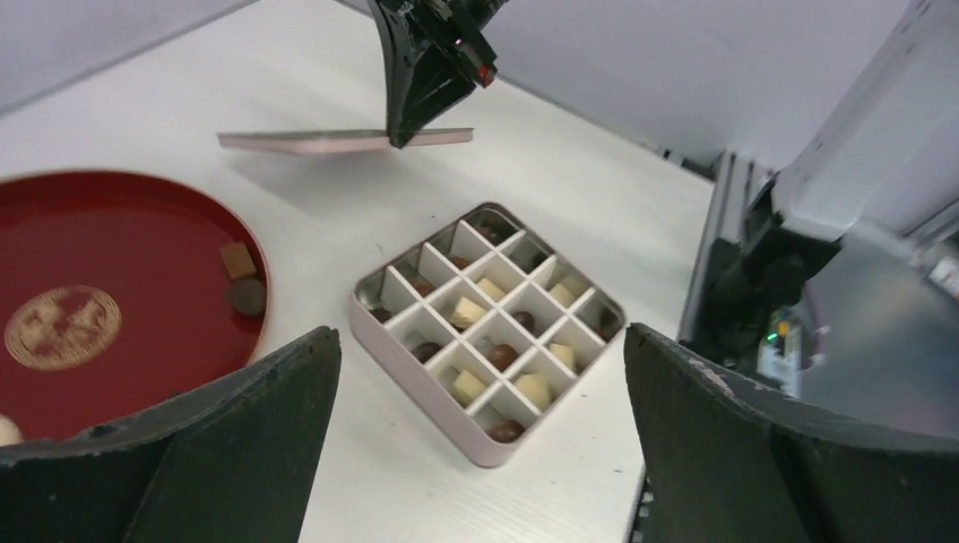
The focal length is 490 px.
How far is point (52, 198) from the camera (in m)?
0.434
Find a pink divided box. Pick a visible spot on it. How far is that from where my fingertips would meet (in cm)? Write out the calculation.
Where the fingertips would meet: pixel (480, 334), depth ~ 14.9 cm
Pink divided box: pixel (487, 308), depth ~ 41.9 cm
Forward = object depth - fingertip depth = 41.9 - 14.9 = 27.0 cm
Right of the fingertips ~ 0.3 cm
Down from the fingertips ~ 1.1 cm
Distance = sqrt(forward**2 + right**2 + down**2) = sqrt(27.0**2 + 0.3**2 + 1.1**2) = 27.0 cm
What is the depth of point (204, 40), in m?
0.625
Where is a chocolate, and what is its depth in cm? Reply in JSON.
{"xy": [504, 432], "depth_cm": 37.7}
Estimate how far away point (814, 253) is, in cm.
42.6
